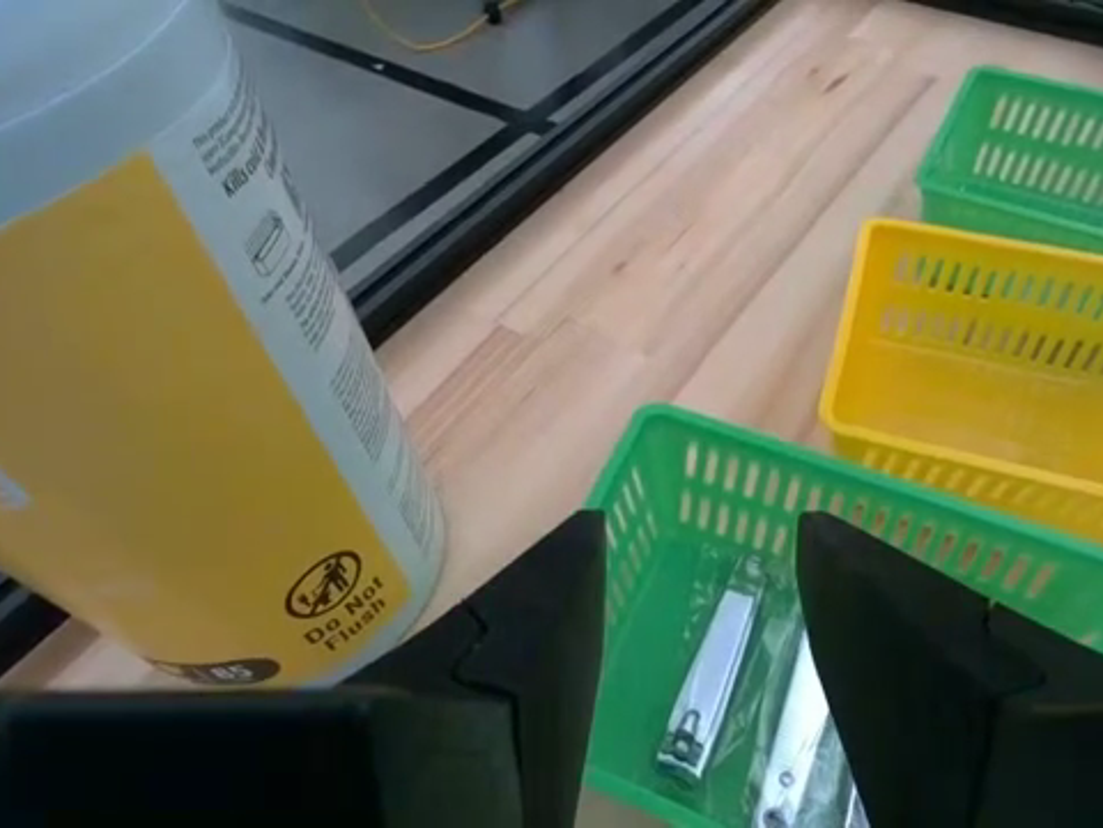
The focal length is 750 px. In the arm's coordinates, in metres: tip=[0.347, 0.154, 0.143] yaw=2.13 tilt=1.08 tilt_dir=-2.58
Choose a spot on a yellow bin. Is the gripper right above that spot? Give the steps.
Yellow bin: pixel (1069, 382)
Going straight down, the gripper lands at: (685, 811)
Error right in the picture ≈ 0.170 m
Error up in the picture ≈ 0.162 m
Picture right, in the arm's axes = (cos(yaw), sin(yaw)) = (cos(2.13), sin(2.13)) = (-0.531, 0.848)
Picture up, in the arm's axes = (-sin(yaw), cos(yaw)) = (-0.848, -0.531)
Move = error right × picture right + error up × picture up = 0.170 × (-0.531, 0.848) + 0.162 × (-0.848, -0.531) = (-0.228, 0.058) m
Goal = tip + move = (0.347, 0.154) + (-0.228, 0.058) = (0.119, 0.212) m
Length of the move = √((-0.228)² + 0.058²) = 0.235 m
Lined up (within 0.02 m)? 0.235 ≥ 0.02, so no
